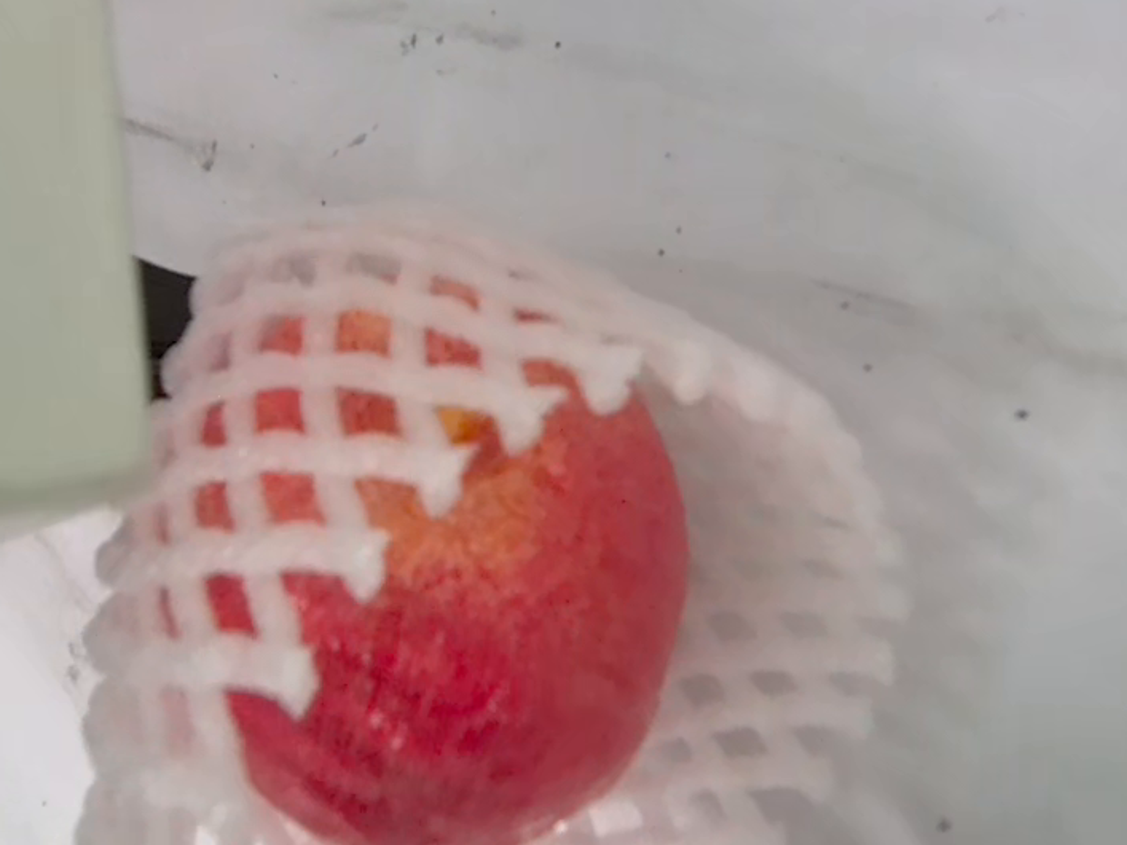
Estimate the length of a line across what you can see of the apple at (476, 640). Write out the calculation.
Actual size: about 3.7 cm
Opposite edges: (379, 483), (580, 807)
Size in pixels = sqrt((580 - 379)^2 + (807 - 483)^2) = 381 px
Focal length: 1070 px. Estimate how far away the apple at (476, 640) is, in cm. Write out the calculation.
Distance = focal length * actual size / size in pixels = 1070 * 3.7 / 381 = 10.4 cm
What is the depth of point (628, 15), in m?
0.167
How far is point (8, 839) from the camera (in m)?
0.214
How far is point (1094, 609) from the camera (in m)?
0.119
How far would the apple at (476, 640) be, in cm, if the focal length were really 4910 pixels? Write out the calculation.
Distance = focal length * actual size / size in pixels = 4910 * 3.7 / 381 = 47.7 cm
